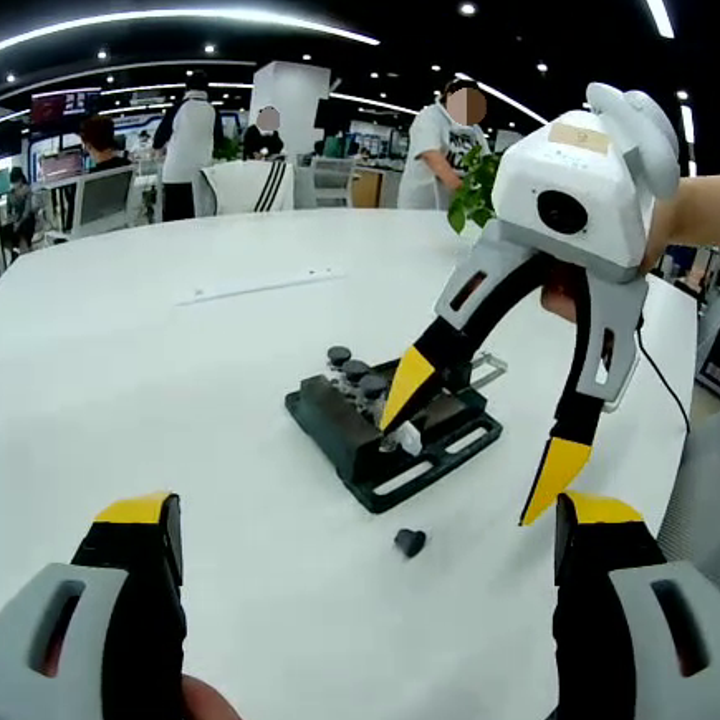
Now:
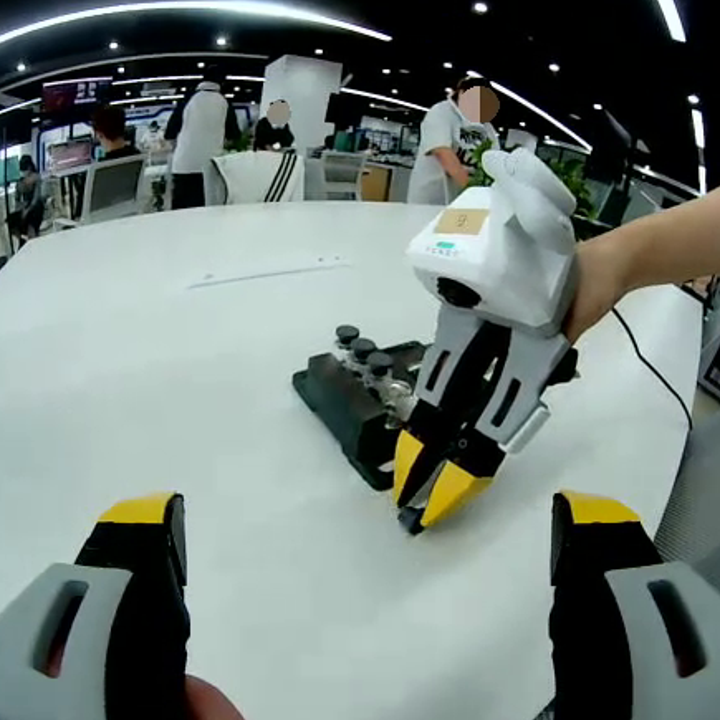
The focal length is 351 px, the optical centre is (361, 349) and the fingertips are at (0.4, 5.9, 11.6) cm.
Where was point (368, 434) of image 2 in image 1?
[362, 458]
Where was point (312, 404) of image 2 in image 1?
[305, 427]
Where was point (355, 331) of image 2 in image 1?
[346, 353]
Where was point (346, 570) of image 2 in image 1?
[343, 591]
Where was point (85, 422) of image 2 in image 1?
[78, 444]
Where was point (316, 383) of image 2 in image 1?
[309, 405]
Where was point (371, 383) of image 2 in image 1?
[364, 406]
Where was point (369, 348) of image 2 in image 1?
[362, 371]
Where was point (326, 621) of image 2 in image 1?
[324, 640]
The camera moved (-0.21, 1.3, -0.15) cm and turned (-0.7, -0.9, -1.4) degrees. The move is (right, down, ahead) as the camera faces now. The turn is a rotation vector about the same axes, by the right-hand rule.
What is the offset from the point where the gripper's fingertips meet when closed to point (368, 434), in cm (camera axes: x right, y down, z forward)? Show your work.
Same point in image 1: (362, 458)
Lens distortion: too large to triangulate
Estimated depth ≈ 23.3 cm
Right of the camera ≈ 0.5 cm
Down from the camera ≈ 5.8 cm
From the fingertips = (right, down, depth) - fingertips = (0.5, 5.8, 23.3) - (0.4, 5.9, 11.6) = (0.1, -0.1, 11.7) cm
If I closed now, would that point be between the fingertips? no
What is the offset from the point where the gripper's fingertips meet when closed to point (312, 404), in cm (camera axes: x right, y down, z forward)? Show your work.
Same point in image 1: (305, 427)
Lens distortion: too large to triangulate
Estimated depth ≈ 28.5 cm
Right of the camera ≈ -4.1 cm
Down from the camera ≈ 4.6 cm
From the fingertips = (right, down, depth) - fingertips = (-4.1, 4.6, 28.5) - (0.4, 5.9, 11.6) = (-4.5, -1.3, 16.9) cm
If I closed now, would that point be between the fingertips? no
